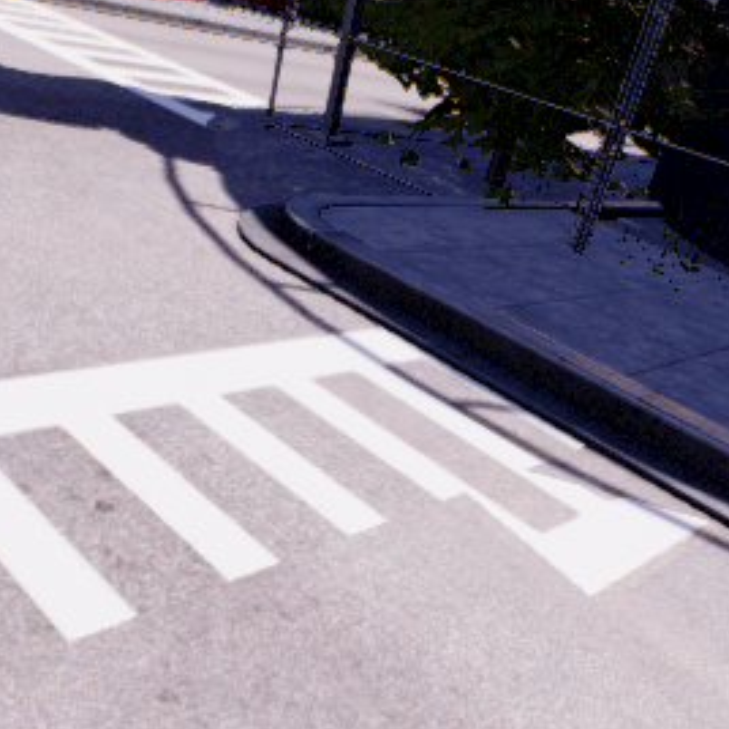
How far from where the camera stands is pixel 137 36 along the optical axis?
20.0 m

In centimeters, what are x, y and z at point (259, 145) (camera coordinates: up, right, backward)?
(280, -134, -1173)

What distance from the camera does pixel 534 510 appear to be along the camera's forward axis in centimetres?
470

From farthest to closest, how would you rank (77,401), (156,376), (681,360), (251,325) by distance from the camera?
(681,360) → (251,325) → (156,376) → (77,401)

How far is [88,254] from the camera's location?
6.75 meters

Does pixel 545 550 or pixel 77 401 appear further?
pixel 77 401

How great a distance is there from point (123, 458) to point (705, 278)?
310 inches

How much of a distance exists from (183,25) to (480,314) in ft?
66.4

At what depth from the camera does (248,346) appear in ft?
19.2

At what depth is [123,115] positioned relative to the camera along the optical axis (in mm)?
11803

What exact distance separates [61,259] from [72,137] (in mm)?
4039

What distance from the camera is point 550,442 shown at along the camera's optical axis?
557 cm

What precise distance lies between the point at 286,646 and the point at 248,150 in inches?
352

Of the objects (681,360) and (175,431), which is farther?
(681,360)

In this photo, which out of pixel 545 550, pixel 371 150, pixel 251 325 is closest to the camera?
pixel 545 550

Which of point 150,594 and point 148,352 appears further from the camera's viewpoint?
point 148,352

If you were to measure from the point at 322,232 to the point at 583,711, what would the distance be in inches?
207

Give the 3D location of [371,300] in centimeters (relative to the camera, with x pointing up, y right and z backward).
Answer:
(48, 7, -709)

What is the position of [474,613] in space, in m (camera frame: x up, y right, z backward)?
(-1.11, 0.49, -3.74)

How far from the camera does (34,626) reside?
10.2 ft

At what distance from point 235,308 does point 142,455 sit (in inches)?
89.5

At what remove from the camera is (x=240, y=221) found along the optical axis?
8.29 metres

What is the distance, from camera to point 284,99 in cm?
1683
